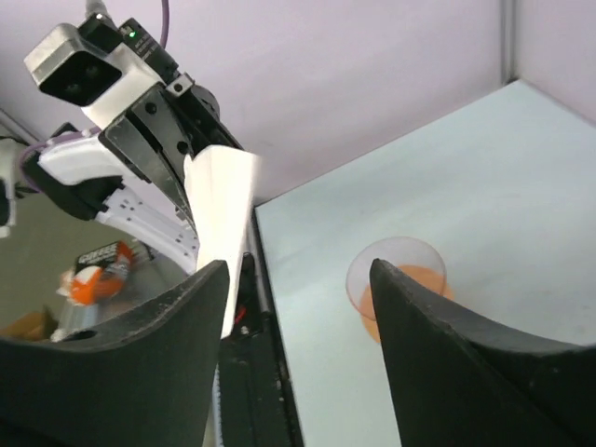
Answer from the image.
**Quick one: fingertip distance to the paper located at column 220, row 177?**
7.3 centimeters

